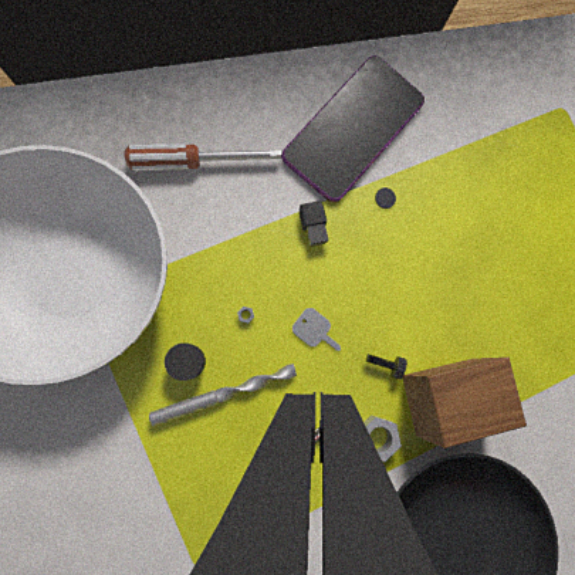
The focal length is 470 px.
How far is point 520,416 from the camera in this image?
34.5 cm

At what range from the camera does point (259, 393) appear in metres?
0.404

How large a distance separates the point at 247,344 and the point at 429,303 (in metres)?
0.168

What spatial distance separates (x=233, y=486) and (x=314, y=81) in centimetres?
37.1

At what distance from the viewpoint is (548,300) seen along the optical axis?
17.04 inches

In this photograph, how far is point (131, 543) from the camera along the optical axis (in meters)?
0.380

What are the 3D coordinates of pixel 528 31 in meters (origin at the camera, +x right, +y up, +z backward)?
(0.248, 0.262, -0.480)

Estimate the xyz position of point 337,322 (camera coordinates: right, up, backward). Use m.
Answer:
(0.045, -0.032, -0.418)

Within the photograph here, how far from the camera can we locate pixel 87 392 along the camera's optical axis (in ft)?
1.303

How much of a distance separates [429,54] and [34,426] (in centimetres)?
48.9

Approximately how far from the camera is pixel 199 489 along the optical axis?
0.388 meters

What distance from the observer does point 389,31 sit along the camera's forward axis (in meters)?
0.854

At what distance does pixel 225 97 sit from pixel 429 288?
25.7cm

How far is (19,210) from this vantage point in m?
0.401
